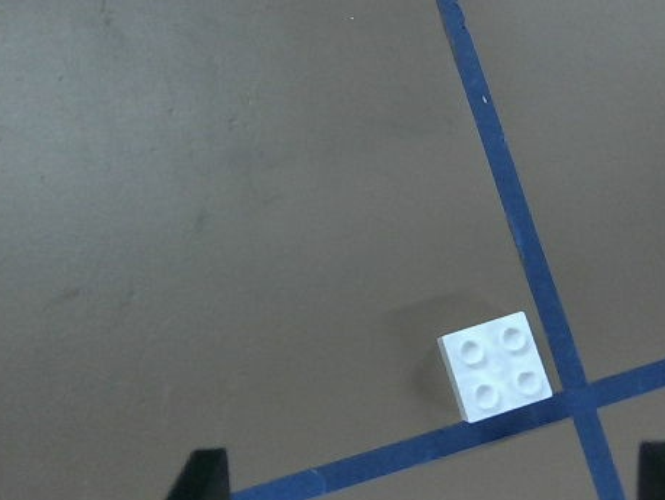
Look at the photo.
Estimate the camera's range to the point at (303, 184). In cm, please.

27.6 cm

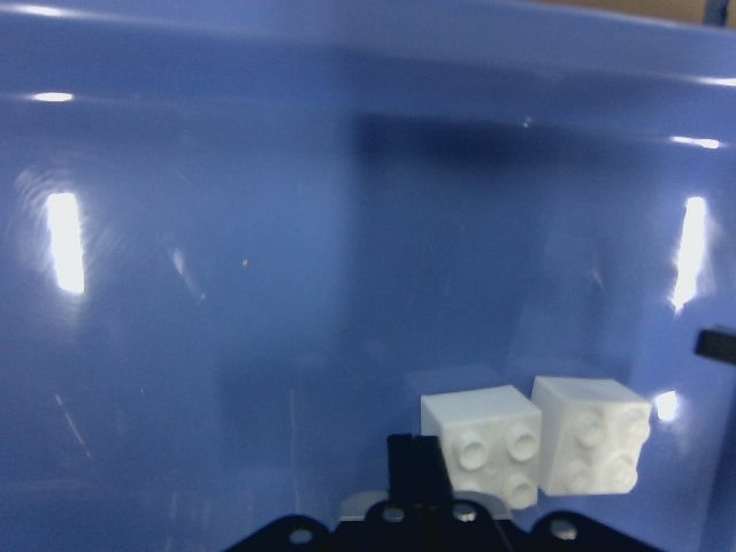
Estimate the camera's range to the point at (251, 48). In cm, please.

11.8 cm

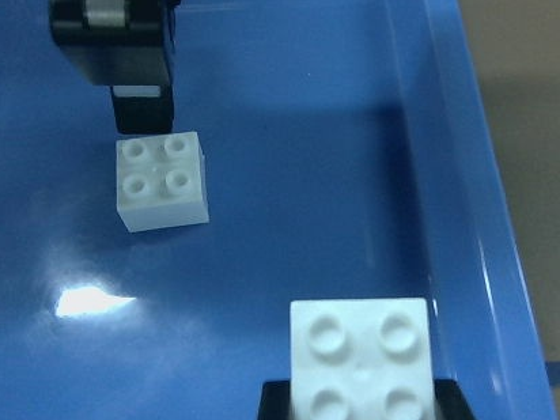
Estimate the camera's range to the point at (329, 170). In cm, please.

26.7 cm

